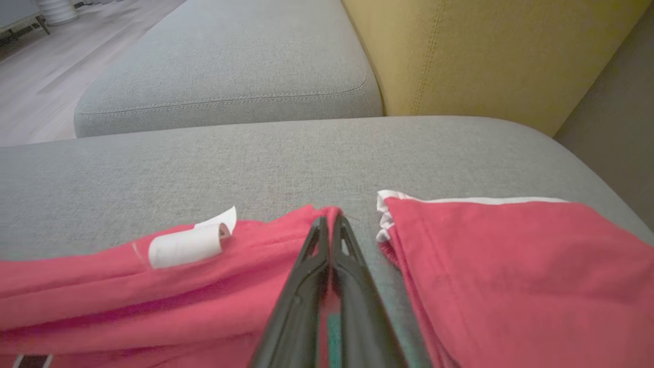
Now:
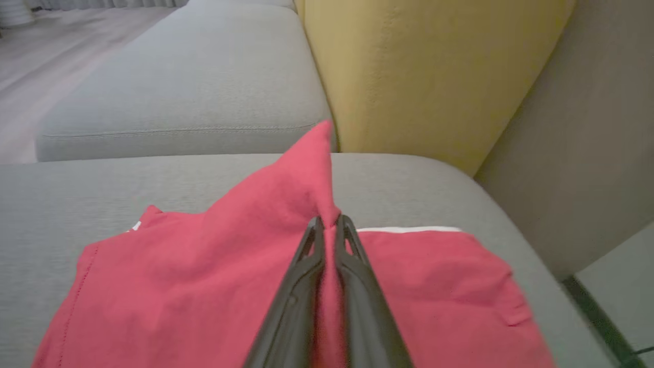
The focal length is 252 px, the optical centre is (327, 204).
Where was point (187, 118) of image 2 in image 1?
[220, 87]
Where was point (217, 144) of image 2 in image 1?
[253, 115]
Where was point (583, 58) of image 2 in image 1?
out of view
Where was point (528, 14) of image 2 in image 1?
out of view
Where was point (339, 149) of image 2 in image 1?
[386, 117]
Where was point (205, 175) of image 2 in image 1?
[242, 142]
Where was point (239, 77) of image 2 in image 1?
[273, 42]
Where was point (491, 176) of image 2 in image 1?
[571, 143]
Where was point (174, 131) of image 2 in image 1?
[208, 102]
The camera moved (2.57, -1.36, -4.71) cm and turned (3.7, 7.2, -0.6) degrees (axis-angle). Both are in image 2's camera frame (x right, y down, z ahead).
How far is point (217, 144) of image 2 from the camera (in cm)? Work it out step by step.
Same point in image 1: (253, 115)
Lens distortion: small
Without the rotation = (253, 115) rotated by (-3.7, -7.2, 0.6) degrees = (220, 128)
Disparity in y = 128 - 144 = -16 px
Pixels from centre = 128 - 204 = -76 px
Depth = (focal length * move down - pixels from centre * move ahead) / disparity = (252 * (-1.36) - (-76) * (-4.71)) / (-16) = (-342.72 - 357.96) / (-16) = -700.68 / (-16) = 43.8 cm
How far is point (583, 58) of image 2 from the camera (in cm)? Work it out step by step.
Same point in image 1: out of view, so can't triangulate
Depth by eye ≈ 35.0 cm
